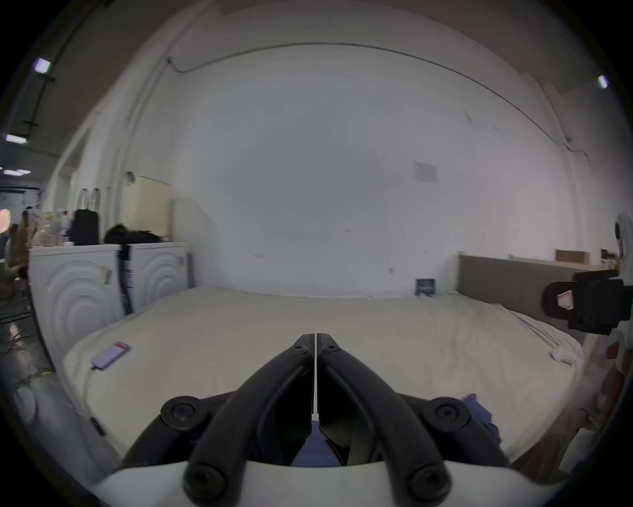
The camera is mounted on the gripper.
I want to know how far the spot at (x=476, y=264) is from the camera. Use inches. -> The camera is 39.5 inches from the spot at (x=476, y=264).
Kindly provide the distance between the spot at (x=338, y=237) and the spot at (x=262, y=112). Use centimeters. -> I'd say 129.0 centimeters.
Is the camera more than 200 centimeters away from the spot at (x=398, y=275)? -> no
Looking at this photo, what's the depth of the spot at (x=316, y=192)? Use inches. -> The spot at (x=316, y=192) sits about 51.8 inches away.
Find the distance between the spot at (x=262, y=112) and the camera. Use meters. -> That's 1.300 meters.
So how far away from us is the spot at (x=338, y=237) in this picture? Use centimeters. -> Estimated at 132.2 centimeters.
